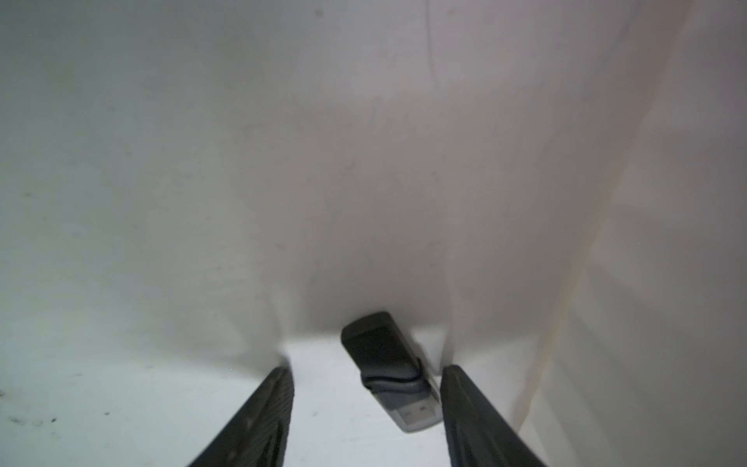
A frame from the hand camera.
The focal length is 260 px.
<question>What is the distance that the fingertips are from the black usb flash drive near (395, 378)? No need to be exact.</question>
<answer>1 cm</answer>
